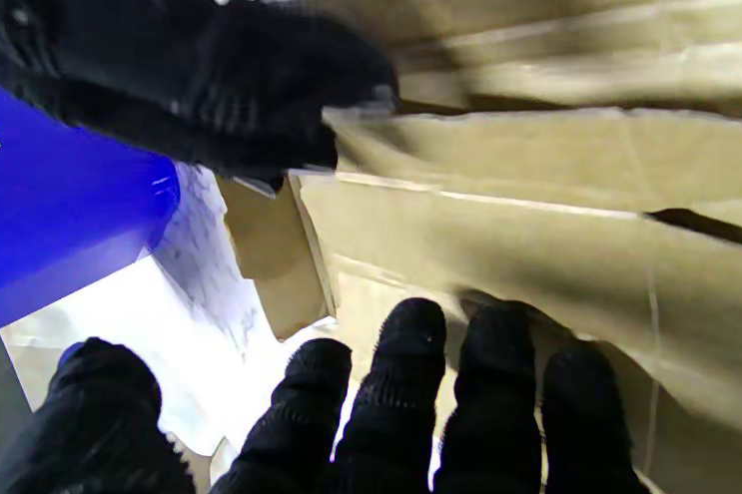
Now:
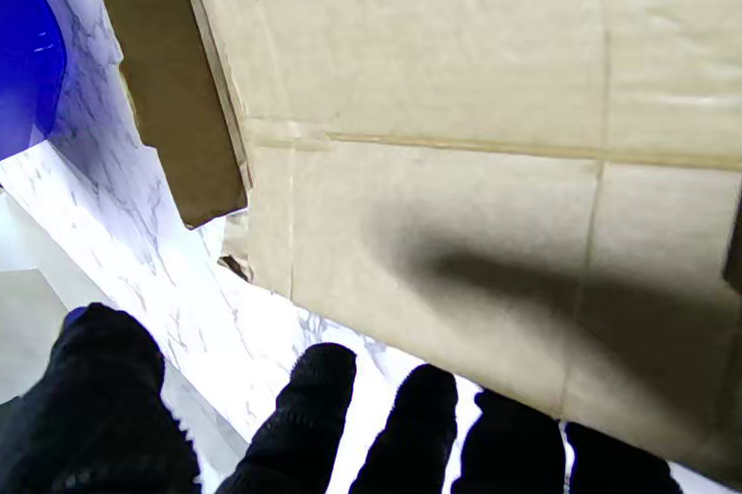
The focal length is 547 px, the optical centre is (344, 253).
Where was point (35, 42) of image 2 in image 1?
[154, 185]
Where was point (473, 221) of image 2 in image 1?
hidden
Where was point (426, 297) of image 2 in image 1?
out of view
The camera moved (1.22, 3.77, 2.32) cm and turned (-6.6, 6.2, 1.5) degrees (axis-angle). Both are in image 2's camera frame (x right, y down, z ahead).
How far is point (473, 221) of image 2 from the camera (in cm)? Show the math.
In image 1: hidden, so can't triangulate
Depth by eye ≈ 11.6 cm
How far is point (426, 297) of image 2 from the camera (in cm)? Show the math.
In image 1: out of view, so can't triangulate
Depth by eye ≈ 13.1 cm
